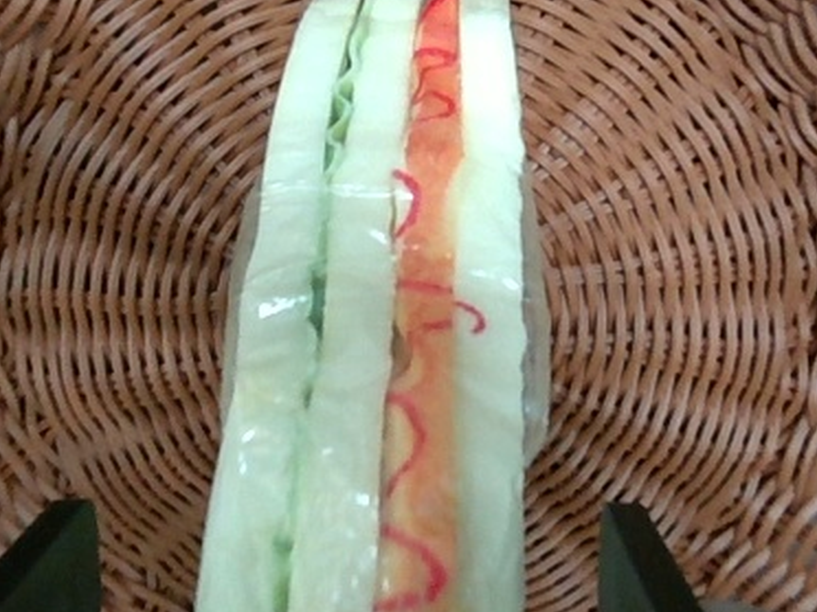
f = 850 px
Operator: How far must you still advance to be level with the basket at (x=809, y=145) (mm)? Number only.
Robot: 64
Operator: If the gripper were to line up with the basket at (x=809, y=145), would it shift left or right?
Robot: right
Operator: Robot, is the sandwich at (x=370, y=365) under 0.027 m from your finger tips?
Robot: no
